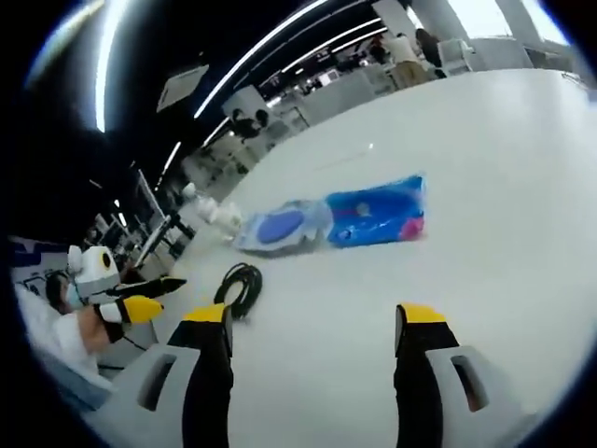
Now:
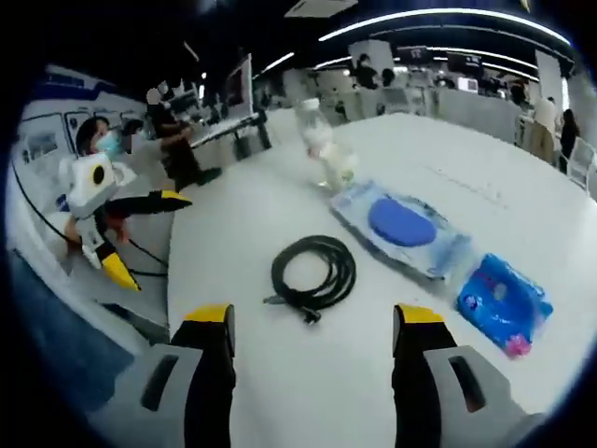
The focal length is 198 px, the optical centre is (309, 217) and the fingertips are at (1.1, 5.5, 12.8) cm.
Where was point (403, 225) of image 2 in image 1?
[280, 226]
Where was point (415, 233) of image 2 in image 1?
[289, 225]
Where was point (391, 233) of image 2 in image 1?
[273, 236]
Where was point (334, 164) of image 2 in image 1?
[223, 220]
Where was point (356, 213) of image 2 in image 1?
[251, 240]
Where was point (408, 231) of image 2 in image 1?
[284, 227]
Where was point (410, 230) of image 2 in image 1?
[286, 225]
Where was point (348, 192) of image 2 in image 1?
[242, 232]
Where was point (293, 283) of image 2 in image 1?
[228, 302]
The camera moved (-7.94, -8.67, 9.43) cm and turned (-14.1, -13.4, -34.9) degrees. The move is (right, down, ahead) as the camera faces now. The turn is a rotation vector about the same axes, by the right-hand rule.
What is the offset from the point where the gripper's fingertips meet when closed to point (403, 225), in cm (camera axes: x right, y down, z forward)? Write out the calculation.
In image 1: (280, 226)
Lens distortion: too large to triangulate
Estimated depth ≈ 25.6 cm
Right of the camera ≈ 13.2 cm
Down from the camera ≈ 1.1 cm
Offset = (right, down, depth) − fingertips = (13.2, 1.1, 25.6) − (1.1, 5.5, 12.8) = (12.1, -4.4, 12.8) cm
Would the fingertips close on that exact spot? no
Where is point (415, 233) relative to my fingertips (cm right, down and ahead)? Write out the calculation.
In image 1: (289, 225)
Lens distortion: too large to triangulate
Estimated depth ≈ 23.8 cm
Right of the camera ≈ 14.2 cm
Down from the camera ≈ 2.1 cm
Offset = (right, down, depth) − fingertips = (14.2, 2.1, 23.8) − (1.1, 5.5, 12.8) = (13.1, -3.4, 11.0) cm
Would the fingertips close on that exact spot? no
